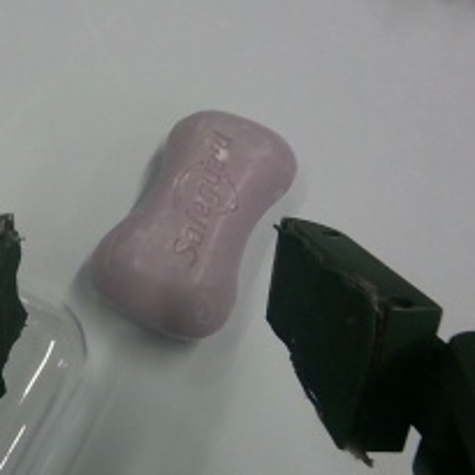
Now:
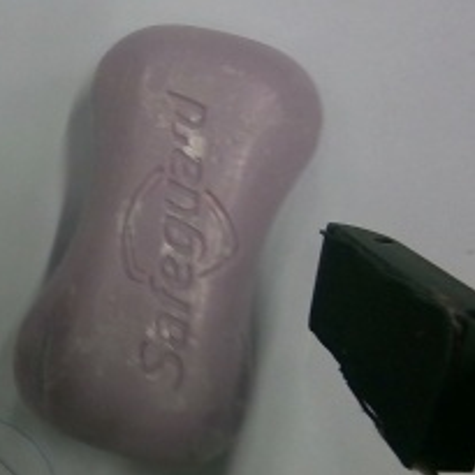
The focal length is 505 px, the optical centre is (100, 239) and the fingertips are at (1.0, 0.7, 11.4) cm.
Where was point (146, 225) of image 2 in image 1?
[190, 185]
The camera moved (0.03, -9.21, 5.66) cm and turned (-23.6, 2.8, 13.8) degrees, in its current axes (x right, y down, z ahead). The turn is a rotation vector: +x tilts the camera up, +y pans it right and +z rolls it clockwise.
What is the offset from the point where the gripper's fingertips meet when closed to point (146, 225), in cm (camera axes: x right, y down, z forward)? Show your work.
Same point in image 1: (190, 185)
Lens distortion: small
Corrected for the turn = (190, 185) rotated by (23.6, -2.8, -13.8) degrees = (131, -67)
Parallax in y = -67 - 225 = -292 px
Pixels from centre = -67 - 239 = -306 px
Depth = (focal length * move down - pixels from centre * move ahead) / parallax = (505 * (-9.21) - (-306) * 5.66) / (-292) = (-4651.05 - (-1731.96)) / (-292) = -2919.09 / (-292) = 10.0 cm
Right of the camera = (x - centre x) * depth / focal length = (146 - 100) * 10.0 / 505 = 0.9 cm
Down from the camera = (y - centre y) * depth / focal length = (225 - 239) * 10.0 / 505 = -0.3 cm
From the fingertips = (right, down, depth) - fingertips = (0.9, -0.3, 10.0) - (1.0, 0.7, 11.4) = (-0.1, -1.0, -1.4) cm
Would the fingertips close on that exact spot? maybe
